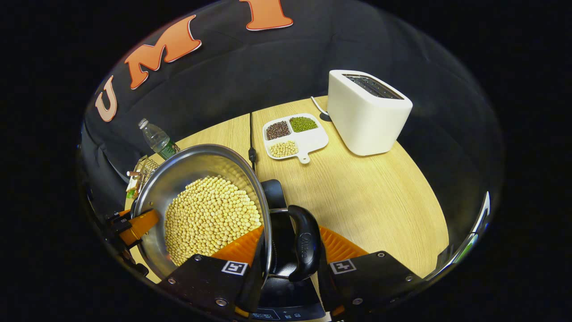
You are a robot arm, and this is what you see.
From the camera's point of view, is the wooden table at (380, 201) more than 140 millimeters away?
Yes
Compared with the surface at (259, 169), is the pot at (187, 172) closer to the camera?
Yes
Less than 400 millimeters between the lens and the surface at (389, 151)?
Yes
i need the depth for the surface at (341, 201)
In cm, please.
Approximately 22.5 centimeters.
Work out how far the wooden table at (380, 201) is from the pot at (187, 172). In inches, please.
Best guess: 13.2 inches.
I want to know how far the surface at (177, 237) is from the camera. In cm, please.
Estimated at 14.8 centimeters.
